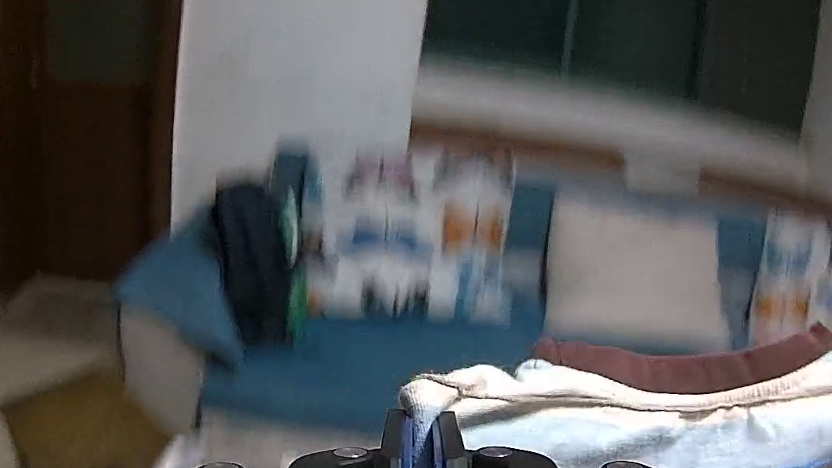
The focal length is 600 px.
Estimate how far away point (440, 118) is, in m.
2.269
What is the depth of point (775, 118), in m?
2.571
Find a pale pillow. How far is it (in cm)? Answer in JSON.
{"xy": [632, 278], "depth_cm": 174.5}
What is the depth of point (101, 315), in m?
2.031
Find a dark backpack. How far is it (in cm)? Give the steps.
Position in the image: (244, 235)
Edges: (233, 184), (270, 341)
Size in the image = sqrt((270 - 233)^2 + (341 - 184)^2) = 161 px
True size: about 35.5 cm
Distance = focal length * true size / size in the image = 600 * 35.5 / 161 = 132.3 cm
